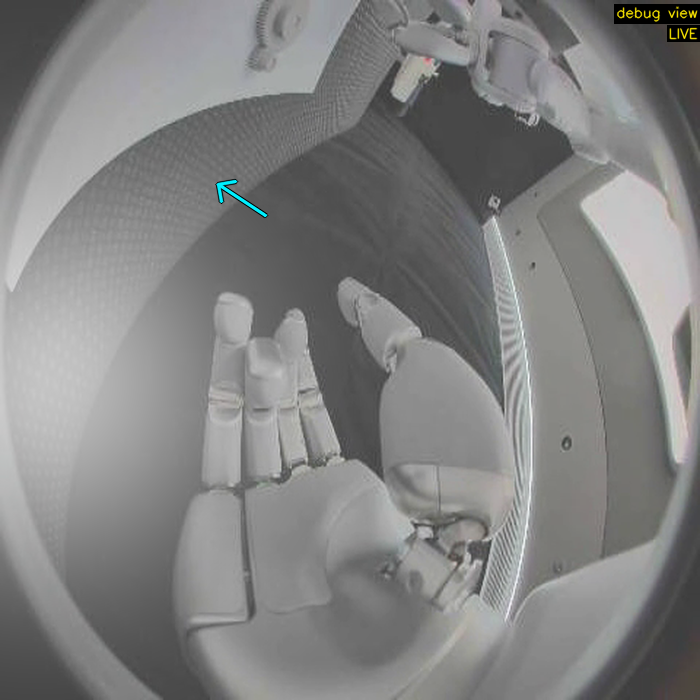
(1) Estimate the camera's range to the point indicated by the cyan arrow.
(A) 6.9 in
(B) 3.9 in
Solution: (A)
